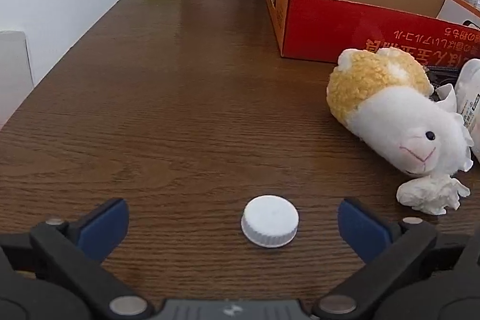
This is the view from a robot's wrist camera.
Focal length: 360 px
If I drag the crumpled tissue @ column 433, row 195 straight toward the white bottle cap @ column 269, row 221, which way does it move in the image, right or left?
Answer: left
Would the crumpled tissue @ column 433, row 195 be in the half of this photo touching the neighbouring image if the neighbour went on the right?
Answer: yes
